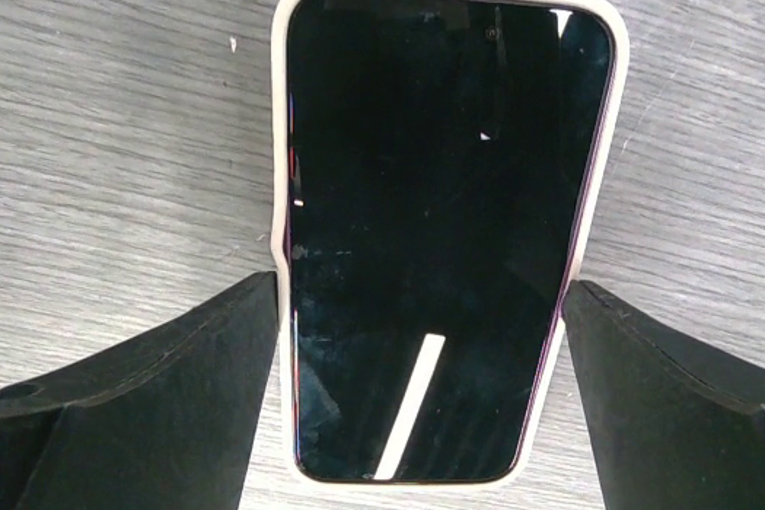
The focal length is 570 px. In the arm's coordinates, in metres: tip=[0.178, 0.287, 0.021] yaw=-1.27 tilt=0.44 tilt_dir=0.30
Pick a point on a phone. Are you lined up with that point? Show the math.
Phone: pixel (446, 104)
Spot straight below the gripper: (420, 288)
Error right in the picture ≈ 0.006 m
Error up in the picture ≈ 0.049 m
Picture right, in the arm's axes = (cos(yaw), sin(yaw)) = (cos(-1.27), sin(-1.27)) = (0.296, -0.955)
Picture up, in the arm's axes = (-sin(yaw), cos(yaw)) = (0.955, 0.296)
Move = error right × picture right + error up × picture up = 0.006 × (0.296, -0.955) + 0.049 × (0.955, 0.296) = (0.049, 0.009) m
New position = tip + move = (0.178, 0.287) + (0.049, 0.009) = (0.227, 0.296) m
Distance to move = √(0.049² + 0.009²) = 0.050 m
Lined up (within 0.02 m)? 0.050 ≥ 0.02, so no
